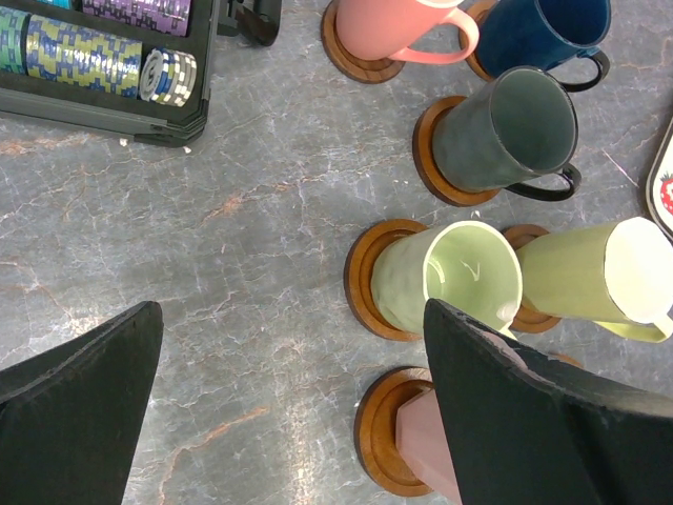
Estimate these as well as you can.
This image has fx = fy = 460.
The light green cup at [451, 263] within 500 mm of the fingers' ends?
Yes.
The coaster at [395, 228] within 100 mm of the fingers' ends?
No.
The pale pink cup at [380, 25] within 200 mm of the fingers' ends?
No.
